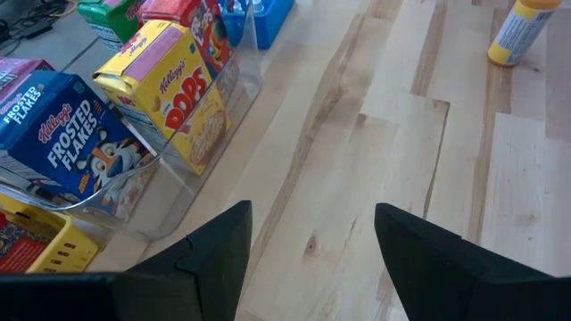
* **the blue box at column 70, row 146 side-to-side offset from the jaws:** Left by 17.3 cm.
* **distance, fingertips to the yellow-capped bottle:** 33.0 cm.
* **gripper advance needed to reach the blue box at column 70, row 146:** 10.7 cm.
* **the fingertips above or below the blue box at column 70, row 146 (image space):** Below.
